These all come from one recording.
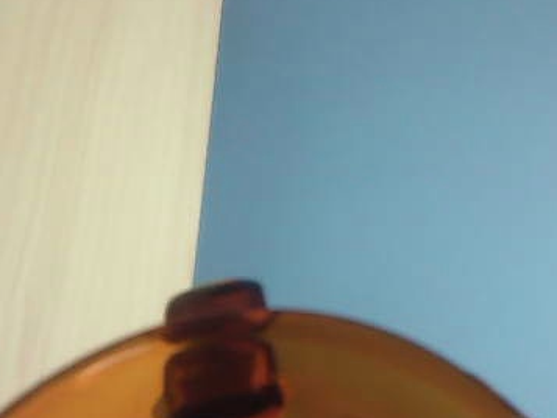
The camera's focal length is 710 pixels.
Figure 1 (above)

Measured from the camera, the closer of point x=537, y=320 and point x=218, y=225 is point x=537, y=320.
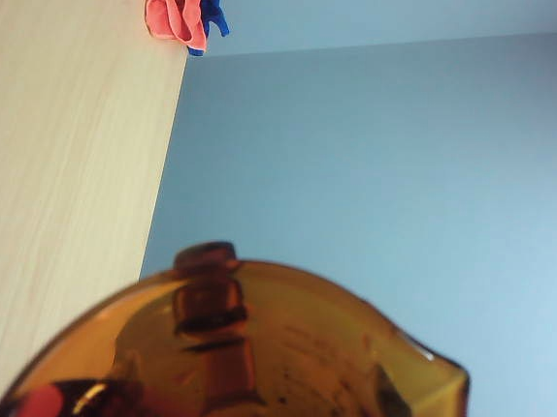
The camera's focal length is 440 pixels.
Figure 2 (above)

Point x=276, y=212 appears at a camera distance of 1.87 metres.
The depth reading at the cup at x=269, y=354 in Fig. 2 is 0.08 metres.
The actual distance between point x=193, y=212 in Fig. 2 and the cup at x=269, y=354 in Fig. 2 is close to 1.91 metres.
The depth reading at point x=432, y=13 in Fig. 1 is 2.13 metres.
